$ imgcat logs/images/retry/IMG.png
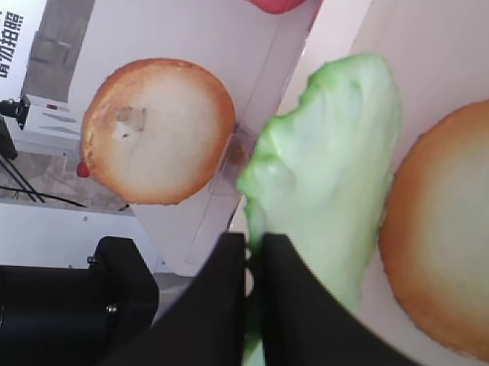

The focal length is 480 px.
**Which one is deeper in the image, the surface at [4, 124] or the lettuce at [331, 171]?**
surface at [4, 124]

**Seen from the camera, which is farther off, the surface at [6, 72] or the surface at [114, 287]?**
surface at [6, 72]

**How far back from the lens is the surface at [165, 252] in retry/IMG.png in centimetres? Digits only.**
38.9

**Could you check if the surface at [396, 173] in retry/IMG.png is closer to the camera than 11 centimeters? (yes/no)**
no

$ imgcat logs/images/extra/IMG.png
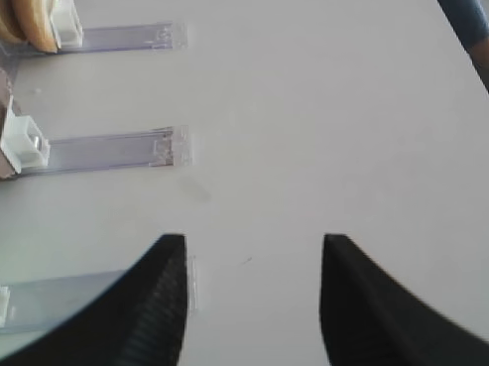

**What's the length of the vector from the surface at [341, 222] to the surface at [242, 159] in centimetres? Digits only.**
9.8

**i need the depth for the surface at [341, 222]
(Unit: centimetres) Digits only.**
37.2

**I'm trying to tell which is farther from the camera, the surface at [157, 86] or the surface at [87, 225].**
surface at [157, 86]

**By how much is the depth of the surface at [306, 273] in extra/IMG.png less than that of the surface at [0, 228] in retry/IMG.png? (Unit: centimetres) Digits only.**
50.1

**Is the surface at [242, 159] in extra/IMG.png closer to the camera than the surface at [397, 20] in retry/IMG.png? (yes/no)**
no

